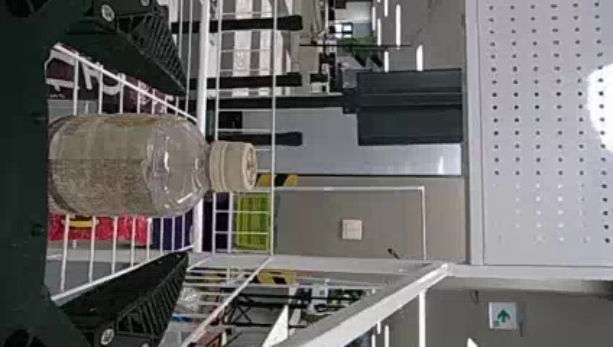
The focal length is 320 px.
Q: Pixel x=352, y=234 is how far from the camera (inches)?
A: 77.6 inches
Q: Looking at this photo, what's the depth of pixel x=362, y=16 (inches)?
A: 377.2 inches
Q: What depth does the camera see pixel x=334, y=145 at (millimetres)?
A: 2071 millimetres
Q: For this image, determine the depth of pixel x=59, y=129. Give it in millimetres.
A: 173 millimetres
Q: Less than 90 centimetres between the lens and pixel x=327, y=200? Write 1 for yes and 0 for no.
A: 0
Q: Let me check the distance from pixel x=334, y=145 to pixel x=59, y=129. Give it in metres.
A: 1.927 metres
